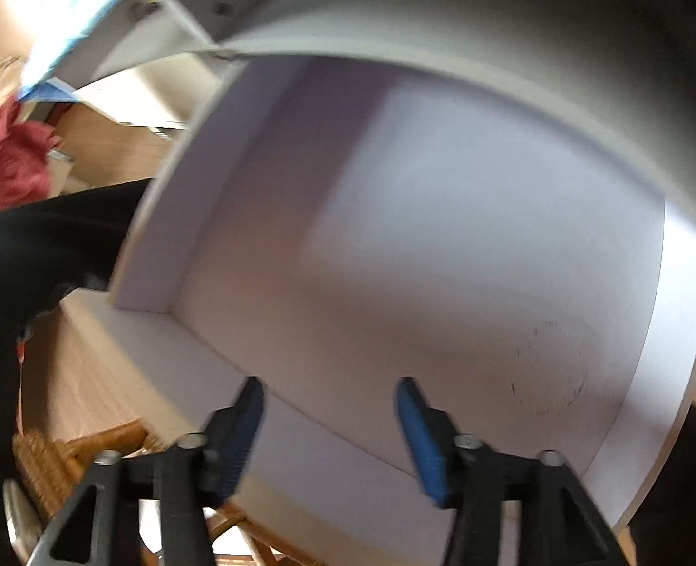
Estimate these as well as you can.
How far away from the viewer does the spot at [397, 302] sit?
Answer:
231 mm or so.
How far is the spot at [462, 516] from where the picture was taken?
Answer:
That's 51 mm.
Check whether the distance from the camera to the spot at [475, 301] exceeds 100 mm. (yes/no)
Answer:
Yes
